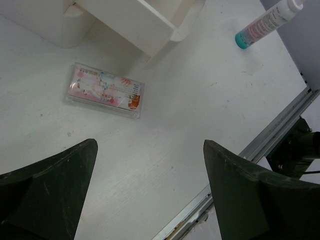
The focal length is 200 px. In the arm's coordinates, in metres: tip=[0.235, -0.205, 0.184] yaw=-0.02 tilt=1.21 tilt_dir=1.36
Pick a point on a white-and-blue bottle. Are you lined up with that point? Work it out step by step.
White-and-blue bottle: pixel (267, 22)
Spot straight below the gripper: (103, 161)
Gap right in the image ≈ 0.304 m
Gap up in the image ≈ 0.296 m
Image right, in the arm's axes = (cos(yaw), sin(yaw)) = (cos(-0.02), sin(-0.02)) = (1.000, -0.020)
Image up, in the arm's axes = (-sin(yaw), cos(yaw)) = (0.020, 1.000)
Move = gap right × image right + gap up × image up = 0.304 × (1.000, -0.020) + 0.296 × (0.020, 1.000) = (0.310, 0.290) m
Target = tip + move = (0.235, -0.205) + (0.310, 0.290) = (0.545, 0.085) m
Distance to move = √(0.310² + 0.290²) = 0.424 m
Lined up (within 0.02 m)? 0.424 ≥ 0.02, so no
